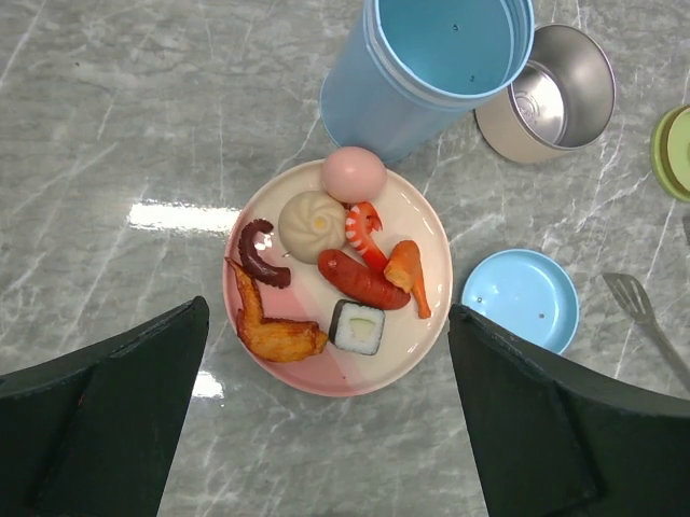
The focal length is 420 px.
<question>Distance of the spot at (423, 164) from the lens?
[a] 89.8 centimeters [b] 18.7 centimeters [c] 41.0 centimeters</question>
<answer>c</answer>
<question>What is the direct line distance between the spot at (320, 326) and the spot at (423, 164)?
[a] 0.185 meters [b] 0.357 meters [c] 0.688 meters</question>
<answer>a</answer>
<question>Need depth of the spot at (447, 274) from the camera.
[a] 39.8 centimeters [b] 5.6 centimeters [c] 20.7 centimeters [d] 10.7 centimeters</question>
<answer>a</answer>
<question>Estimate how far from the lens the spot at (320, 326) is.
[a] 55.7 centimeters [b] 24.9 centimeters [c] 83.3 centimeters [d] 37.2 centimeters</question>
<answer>d</answer>
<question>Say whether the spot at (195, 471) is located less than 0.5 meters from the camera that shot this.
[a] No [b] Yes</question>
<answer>b</answer>
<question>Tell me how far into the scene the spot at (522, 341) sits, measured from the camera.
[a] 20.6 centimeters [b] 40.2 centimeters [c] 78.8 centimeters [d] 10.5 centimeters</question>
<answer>d</answer>
